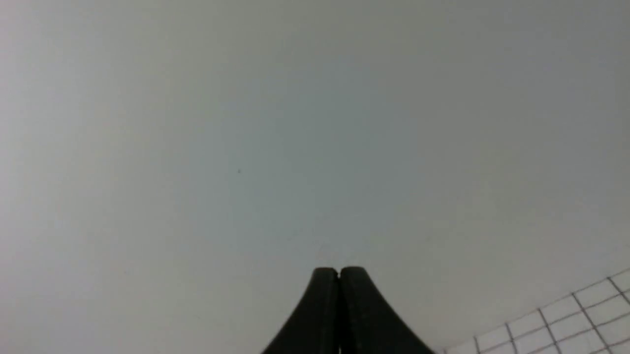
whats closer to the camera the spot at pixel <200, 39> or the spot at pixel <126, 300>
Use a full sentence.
The spot at pixel <200, 39> and the spot at pixel <126, 300> differ in depth, and the closer of them is the spot at pixel <200, 39>.
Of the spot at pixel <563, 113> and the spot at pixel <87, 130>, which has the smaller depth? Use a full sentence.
Looking at the spot at pixel <563, 113> and the spot at pixel <87, 130>, the camera sits closer to the spot at pixel <563, 113>.
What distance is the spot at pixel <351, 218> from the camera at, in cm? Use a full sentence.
The distance from the camera to the spot at pixel <351, 218> is 62.2 cm.
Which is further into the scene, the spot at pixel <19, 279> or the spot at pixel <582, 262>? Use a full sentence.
Between the spot at pixel <19, 279> and the spot at pixel <582, 262>, the object deeper in the scene is the spot at pixel <19, 279>.
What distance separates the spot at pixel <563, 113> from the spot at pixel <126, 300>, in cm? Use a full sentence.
The spot at pixel <563, 113> and the spot at pixel <126, 300> are 69.7 cm apart.
